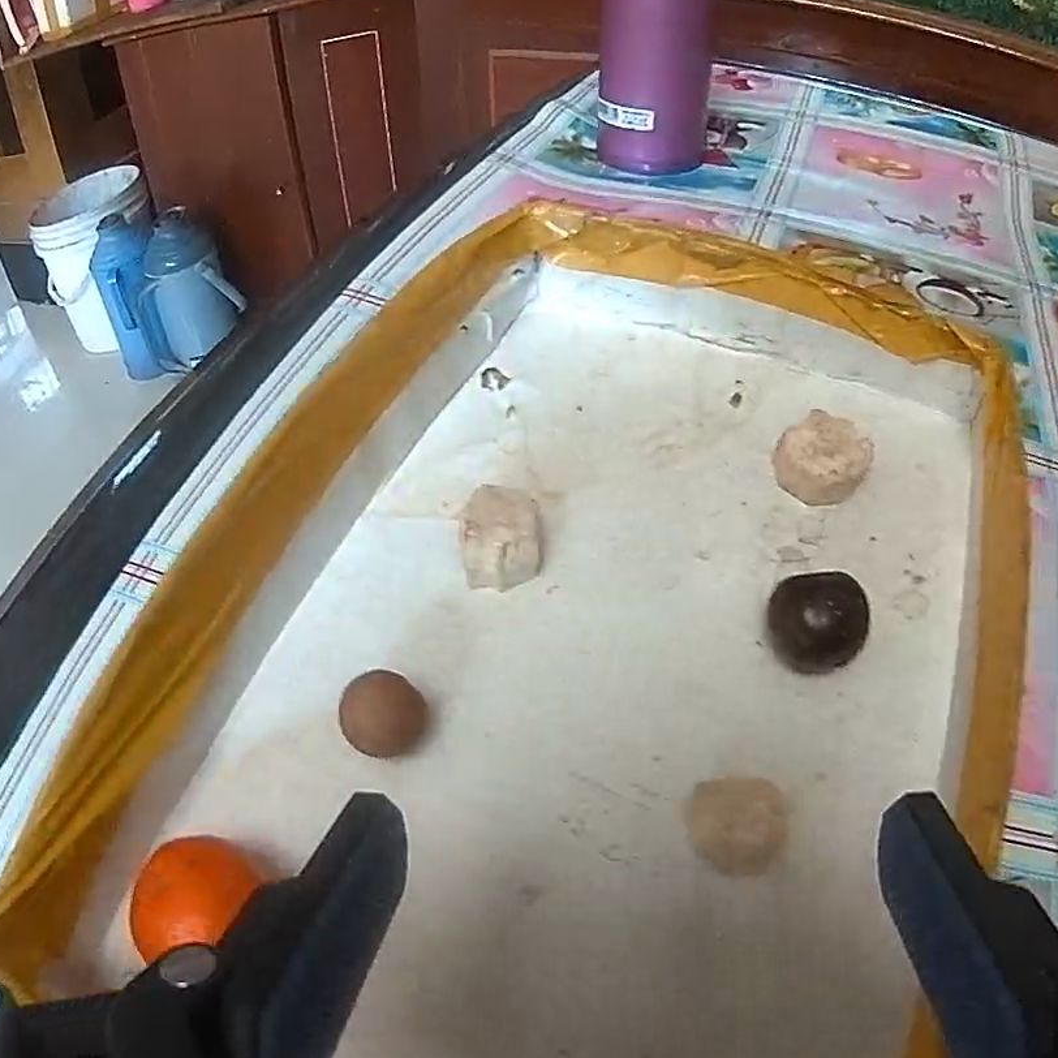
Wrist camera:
**Hey, how wide's the dark round fruit at <814, 609>? Measure in inches.**
1.0 in

**Given the dark round fruit at <814, 609> and the orange at <192, 886>, return the one closer to the camera.**
the orange

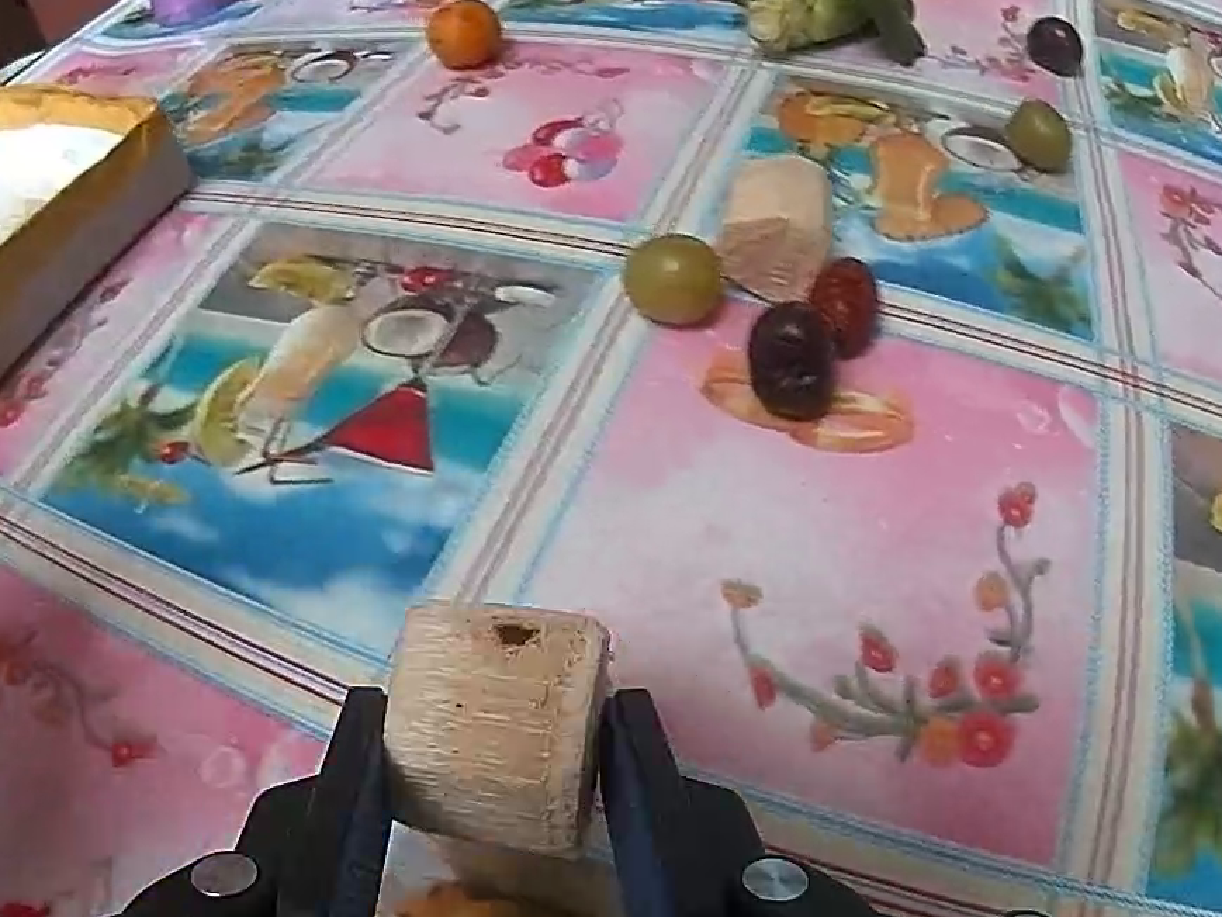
**Hey, how wide's the green fruit at <671, 276>? Measure in inches.**
1.0 in

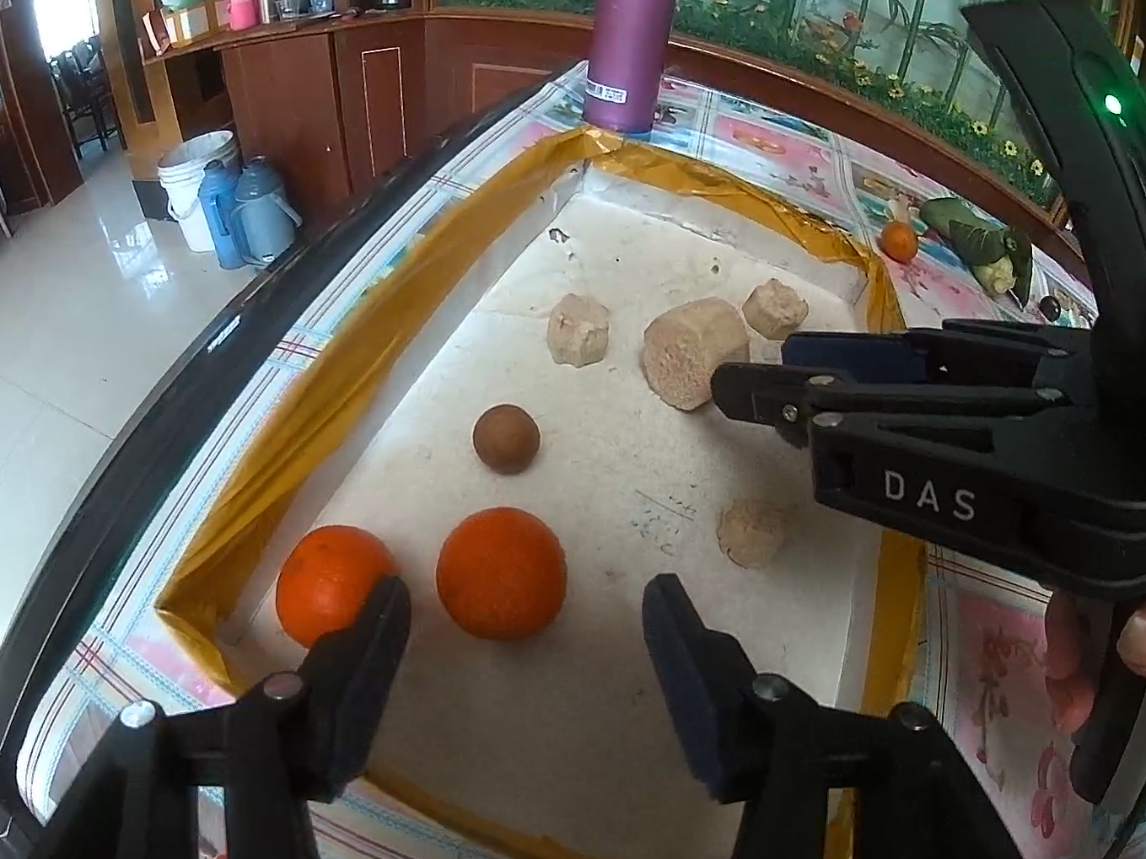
**Hey, how wide's the brown fruit at <506, 438>? Measure in inches.**
0.8 in

